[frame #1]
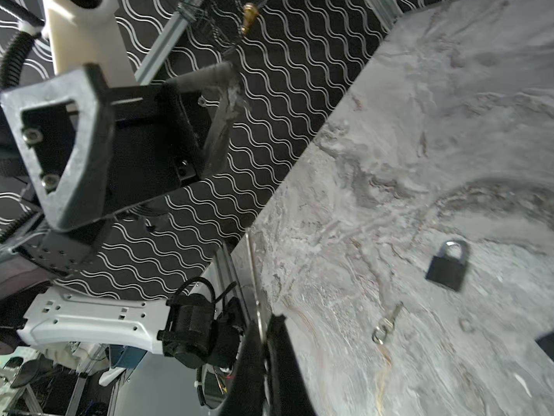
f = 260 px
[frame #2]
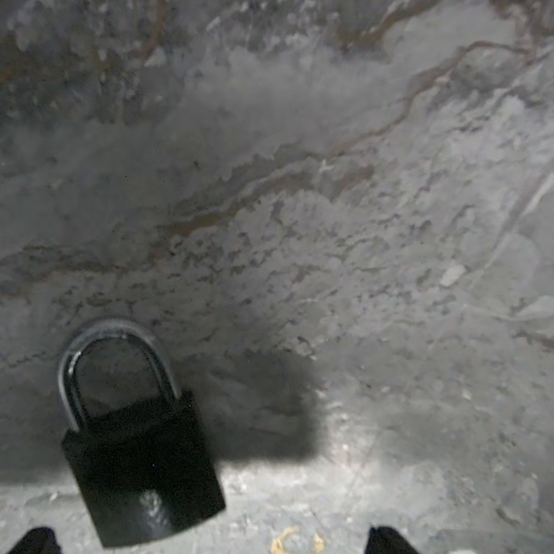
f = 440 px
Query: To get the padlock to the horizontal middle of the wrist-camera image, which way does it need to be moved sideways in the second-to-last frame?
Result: left
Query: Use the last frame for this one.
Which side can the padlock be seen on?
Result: left
